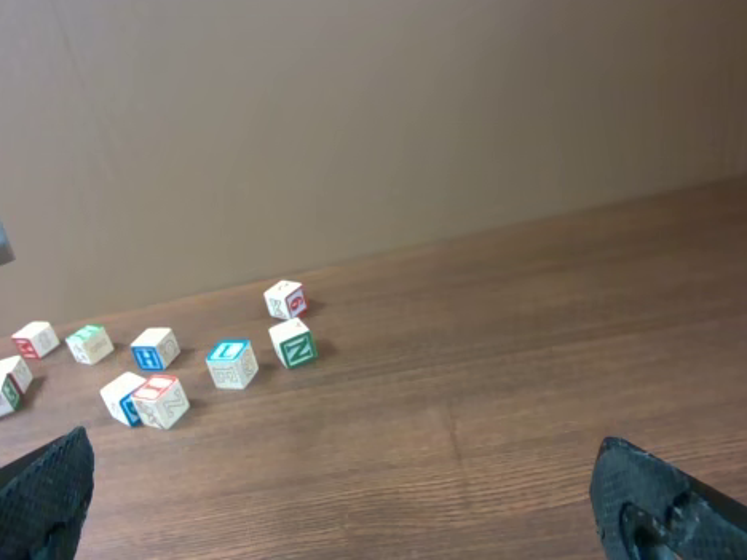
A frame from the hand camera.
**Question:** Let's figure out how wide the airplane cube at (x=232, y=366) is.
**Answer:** 4.0 centimeters

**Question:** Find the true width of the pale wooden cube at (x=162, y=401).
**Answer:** 3.8 centimeters

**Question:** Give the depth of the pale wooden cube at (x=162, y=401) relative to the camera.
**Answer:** 41.1 centimeters

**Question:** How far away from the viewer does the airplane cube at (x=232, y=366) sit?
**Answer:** 43.6 centimeters

